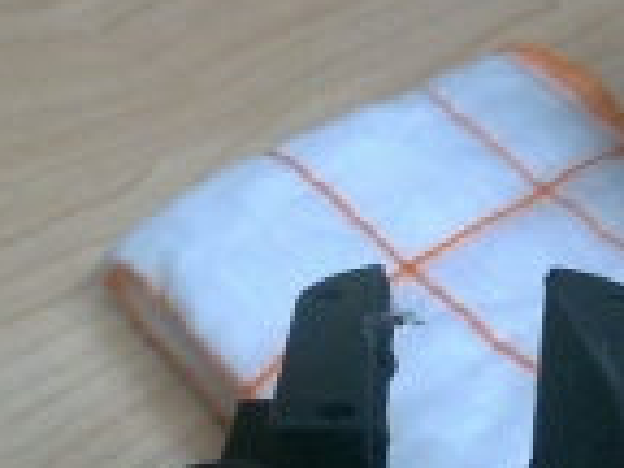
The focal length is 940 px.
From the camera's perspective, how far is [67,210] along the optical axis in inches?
8.32

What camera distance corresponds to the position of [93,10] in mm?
260

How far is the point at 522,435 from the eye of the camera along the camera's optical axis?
0.547 feet

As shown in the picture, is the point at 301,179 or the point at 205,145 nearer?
the point at 301,179

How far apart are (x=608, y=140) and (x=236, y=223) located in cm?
9.9

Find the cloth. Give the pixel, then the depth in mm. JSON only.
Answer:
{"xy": [587, 236], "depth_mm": 210}

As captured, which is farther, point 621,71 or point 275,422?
point 621,71

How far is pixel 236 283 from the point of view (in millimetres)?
186

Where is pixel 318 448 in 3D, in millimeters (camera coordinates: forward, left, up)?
(76, -1, -18)

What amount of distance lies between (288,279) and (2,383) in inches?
2.28

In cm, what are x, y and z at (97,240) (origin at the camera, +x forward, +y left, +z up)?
(20.7, 4.6, -0.2)

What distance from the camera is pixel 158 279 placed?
0.621 ft

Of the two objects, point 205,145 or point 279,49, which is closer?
point 205,145

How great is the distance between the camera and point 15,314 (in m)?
0.191

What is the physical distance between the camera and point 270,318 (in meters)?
0.181

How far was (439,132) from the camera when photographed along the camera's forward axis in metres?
0.239

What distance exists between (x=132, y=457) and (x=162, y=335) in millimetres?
26

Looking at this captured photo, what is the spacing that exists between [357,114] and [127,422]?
0.098m
